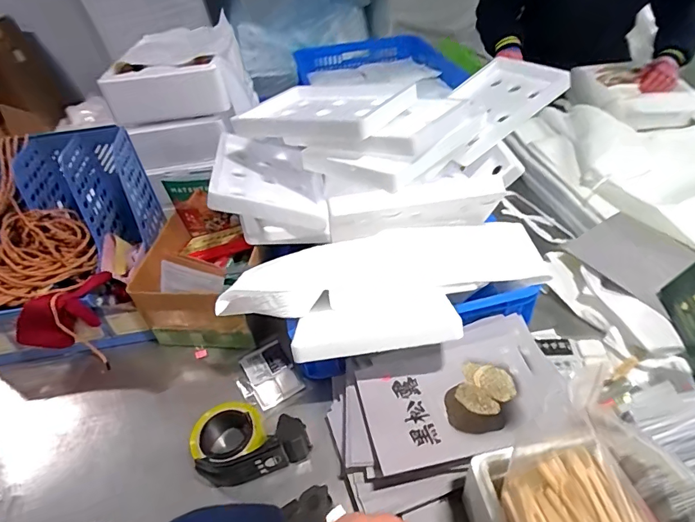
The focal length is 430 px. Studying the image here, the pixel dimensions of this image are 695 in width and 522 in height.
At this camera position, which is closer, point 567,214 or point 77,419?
point 77,419

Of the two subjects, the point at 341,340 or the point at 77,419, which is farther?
the point at 77,419

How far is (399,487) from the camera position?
22.02 inches

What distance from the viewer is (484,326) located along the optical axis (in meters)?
0.684

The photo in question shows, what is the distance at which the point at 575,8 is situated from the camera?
1.250 m

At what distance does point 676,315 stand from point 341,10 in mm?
1718

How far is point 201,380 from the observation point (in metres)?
0.743

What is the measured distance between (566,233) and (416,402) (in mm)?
558

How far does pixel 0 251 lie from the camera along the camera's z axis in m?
0.757

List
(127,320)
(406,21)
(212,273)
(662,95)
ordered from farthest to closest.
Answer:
(406,21), (662,95), (127,320), (212,273)

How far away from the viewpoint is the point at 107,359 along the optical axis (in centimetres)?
78.3

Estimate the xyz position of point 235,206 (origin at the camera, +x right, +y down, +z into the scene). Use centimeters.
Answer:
(-17.7, -8.6, 68.5)

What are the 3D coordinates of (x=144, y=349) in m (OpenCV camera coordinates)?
(-0.374, 0.162, 0.802)

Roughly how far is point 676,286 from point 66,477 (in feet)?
3.130

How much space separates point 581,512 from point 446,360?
10.45 inches

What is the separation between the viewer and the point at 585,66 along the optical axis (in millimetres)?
1339

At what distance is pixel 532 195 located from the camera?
98.6cm

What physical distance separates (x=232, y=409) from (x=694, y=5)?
1.555 metres

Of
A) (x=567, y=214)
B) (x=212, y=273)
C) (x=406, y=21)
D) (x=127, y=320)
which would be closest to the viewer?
(x=212, y=273)

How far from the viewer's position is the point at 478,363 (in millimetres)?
645

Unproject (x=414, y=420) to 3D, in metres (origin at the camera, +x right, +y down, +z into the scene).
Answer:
(0.089, 0.213, 0.581)

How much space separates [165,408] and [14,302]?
1.022 ft

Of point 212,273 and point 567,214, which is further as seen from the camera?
point 567,214
